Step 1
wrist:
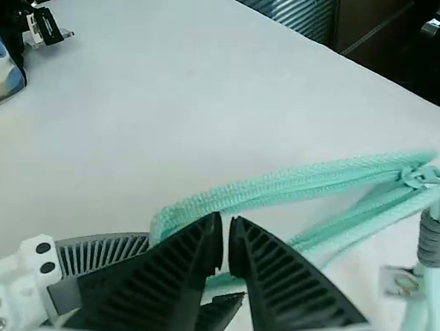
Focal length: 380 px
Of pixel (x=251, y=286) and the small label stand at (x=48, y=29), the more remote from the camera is the small label stand at (x=48, y=29).
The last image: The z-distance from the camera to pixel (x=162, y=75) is 17.3 inches.
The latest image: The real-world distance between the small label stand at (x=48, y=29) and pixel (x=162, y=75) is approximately 5.3 inches.
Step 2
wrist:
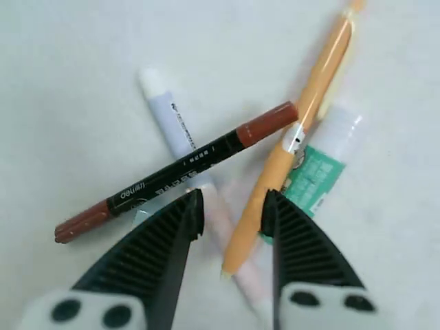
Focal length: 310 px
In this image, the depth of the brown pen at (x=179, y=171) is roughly 5.2 inches.
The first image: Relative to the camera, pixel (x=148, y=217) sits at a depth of 13.6 inches.
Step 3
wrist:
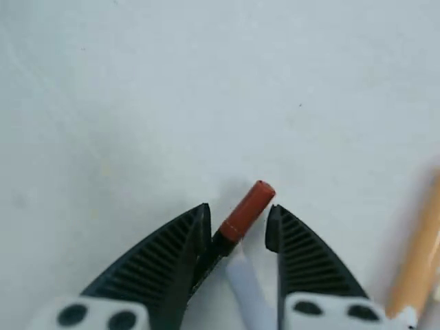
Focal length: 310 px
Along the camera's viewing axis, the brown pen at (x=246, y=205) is 5.2 inches out.
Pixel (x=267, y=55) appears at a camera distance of 5.9 inches.
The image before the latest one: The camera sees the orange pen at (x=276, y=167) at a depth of 5.5 inches.
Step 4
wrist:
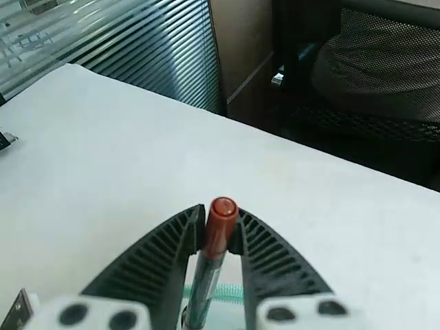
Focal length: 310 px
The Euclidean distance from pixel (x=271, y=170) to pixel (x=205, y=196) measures 4.3 inches.
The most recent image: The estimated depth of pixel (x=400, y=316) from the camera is 13.8 inches.
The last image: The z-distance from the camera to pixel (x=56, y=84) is 24.0 inches.
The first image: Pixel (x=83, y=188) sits 14.3 inches from the camera.
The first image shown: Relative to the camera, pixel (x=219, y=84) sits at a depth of 16.9 inches.
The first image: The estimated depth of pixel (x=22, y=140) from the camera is 15.5 inches.
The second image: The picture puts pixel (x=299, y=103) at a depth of 5.5 inches.
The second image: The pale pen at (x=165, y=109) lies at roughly 5.8 inches from the camera.
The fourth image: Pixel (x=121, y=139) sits 20.4 inches from the camera.
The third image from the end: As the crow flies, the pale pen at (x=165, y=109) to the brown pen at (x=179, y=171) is 1.3 inches.
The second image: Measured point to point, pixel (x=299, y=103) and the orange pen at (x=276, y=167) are 1.2 inches apart.
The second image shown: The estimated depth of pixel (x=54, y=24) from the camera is 6.1 inches.
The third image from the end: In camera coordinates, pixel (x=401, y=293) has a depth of 6.0 inches.
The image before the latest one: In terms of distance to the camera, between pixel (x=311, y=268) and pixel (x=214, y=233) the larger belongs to pixel (x=214, y=233).
